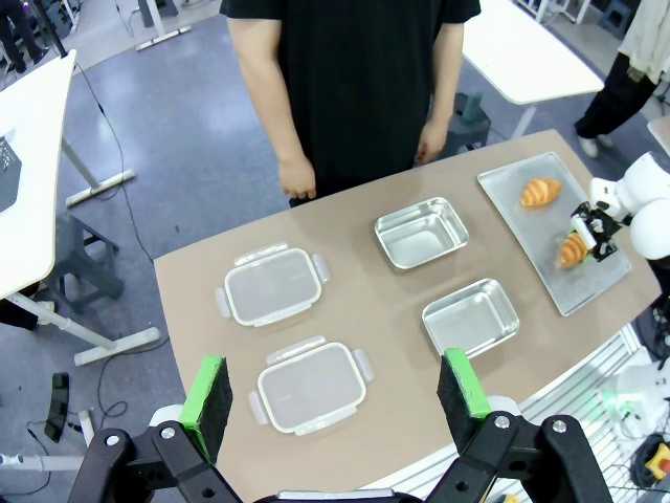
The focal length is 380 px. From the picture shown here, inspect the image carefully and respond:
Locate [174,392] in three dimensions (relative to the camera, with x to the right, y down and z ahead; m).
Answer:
(-0.711, 0.599, 1.511)

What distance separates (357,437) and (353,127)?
62.9cm

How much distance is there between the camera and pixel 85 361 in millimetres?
1505

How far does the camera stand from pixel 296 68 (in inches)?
26.03

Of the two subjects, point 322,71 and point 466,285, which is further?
point 466,285

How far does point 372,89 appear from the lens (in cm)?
70.4

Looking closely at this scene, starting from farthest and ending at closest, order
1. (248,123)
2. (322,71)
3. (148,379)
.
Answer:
(248,123) → (148,379) → (322,71)

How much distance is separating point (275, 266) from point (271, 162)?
134.4cm

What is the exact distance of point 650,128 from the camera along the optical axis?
1.250 metres

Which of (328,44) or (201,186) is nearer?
(328,44)

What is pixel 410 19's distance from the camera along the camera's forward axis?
1.992 feet

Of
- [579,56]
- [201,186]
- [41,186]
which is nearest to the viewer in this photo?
[41,186]

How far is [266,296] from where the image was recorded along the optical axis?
765 millimetres

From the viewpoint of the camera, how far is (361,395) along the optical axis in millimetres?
685

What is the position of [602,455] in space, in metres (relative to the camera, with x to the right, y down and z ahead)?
(0.707, 0.522, 0.724)

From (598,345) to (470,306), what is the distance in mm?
346

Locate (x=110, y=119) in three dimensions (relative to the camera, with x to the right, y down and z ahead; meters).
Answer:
(-1.550, -0.947, 2.191)

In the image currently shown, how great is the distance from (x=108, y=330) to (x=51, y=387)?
46.9 centimetres

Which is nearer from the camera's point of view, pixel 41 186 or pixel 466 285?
pixel 466 285

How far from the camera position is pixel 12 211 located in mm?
880

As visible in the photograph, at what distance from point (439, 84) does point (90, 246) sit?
1.874 metres

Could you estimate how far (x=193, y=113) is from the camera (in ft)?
7.167

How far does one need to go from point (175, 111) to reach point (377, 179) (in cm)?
188.8
